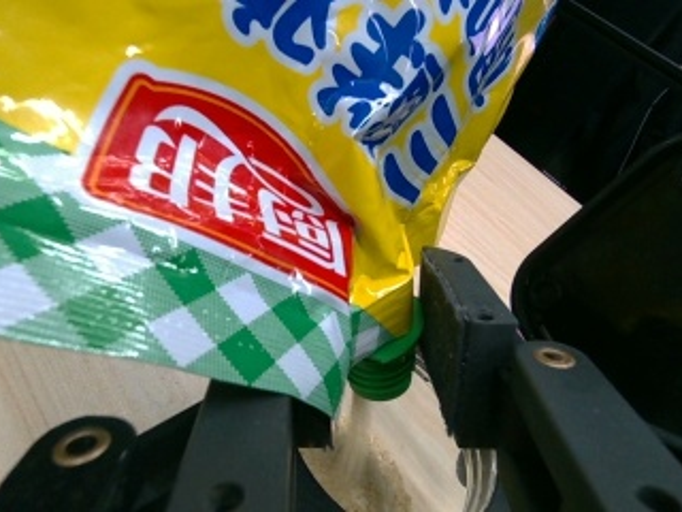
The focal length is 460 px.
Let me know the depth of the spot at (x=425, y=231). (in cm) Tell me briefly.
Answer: 10.5 cm from the camera.
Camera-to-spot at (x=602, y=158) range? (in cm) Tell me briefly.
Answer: Roughly 176.9 cm from the viewpoint.
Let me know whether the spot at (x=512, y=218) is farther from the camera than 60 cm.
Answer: no
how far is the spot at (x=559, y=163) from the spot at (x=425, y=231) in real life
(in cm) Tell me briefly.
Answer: My estimate is 203.6 cm.
